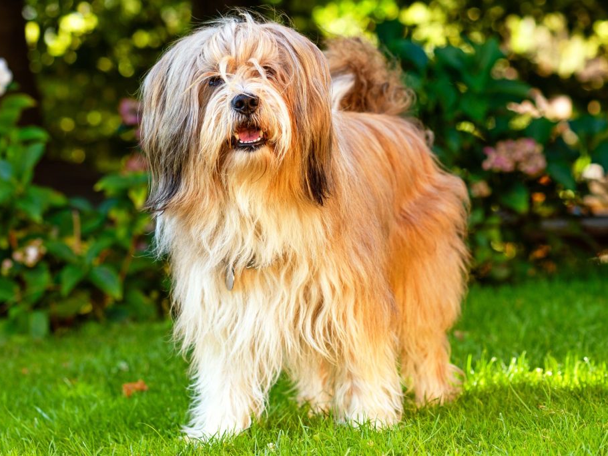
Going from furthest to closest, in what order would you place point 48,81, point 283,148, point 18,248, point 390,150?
point 48,81, point 18,248, point 390,150, point 283,148

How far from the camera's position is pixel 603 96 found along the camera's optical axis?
8.87 metres

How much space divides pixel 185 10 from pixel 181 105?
323 inches

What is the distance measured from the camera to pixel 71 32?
10650 mm

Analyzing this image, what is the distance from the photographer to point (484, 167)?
672 cm

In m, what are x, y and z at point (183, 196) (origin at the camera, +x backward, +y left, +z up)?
(-3.31, 0.46, 0.12)

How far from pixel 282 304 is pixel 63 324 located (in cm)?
367

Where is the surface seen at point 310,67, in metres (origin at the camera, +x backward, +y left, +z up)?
(-3.33, -0.03, 0.62)

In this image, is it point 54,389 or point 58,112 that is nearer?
point 54,389

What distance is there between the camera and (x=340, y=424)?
3647 millimetres

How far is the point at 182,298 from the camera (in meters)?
3.63

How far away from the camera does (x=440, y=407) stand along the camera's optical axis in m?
3.87

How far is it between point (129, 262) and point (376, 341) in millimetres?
3425

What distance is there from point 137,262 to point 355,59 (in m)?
2.84

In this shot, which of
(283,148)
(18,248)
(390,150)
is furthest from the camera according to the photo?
(18,248)

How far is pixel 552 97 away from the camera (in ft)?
28.8

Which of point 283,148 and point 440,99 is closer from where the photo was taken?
point 283,148

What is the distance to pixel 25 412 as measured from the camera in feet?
14.0

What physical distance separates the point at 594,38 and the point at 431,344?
258 inches

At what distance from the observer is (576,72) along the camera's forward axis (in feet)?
30.4

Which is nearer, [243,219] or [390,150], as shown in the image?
[243,219]

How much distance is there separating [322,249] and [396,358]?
2.42 ft

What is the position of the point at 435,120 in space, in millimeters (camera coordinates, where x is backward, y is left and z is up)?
(-6657, -1005, 822)
